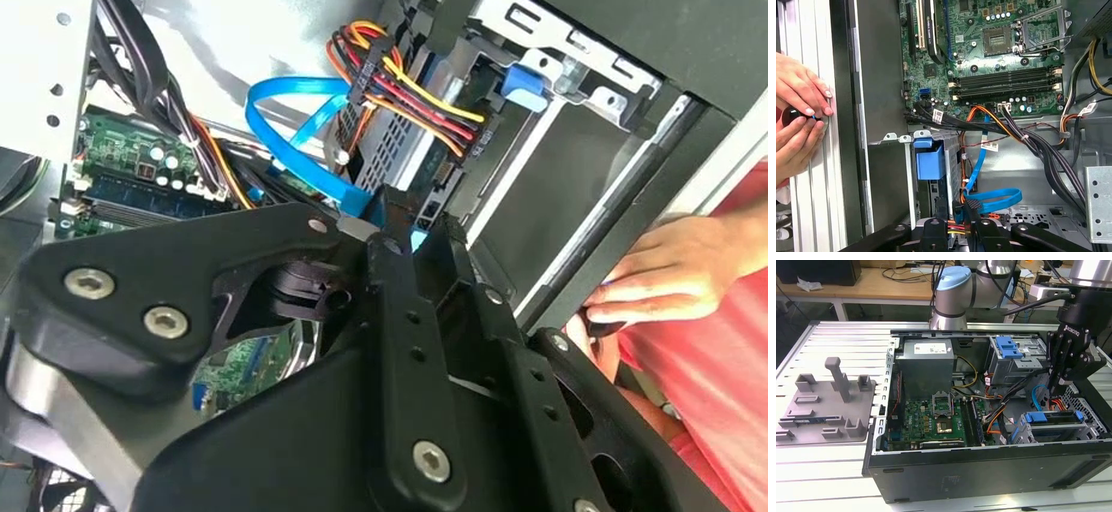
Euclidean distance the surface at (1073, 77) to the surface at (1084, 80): 0.022 m
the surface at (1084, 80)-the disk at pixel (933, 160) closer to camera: the disk at pixel (933, 160)
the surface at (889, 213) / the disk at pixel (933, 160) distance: 0.125 m
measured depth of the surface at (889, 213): 0.273 m
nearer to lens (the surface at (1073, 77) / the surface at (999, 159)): the surface at (1073, 77)
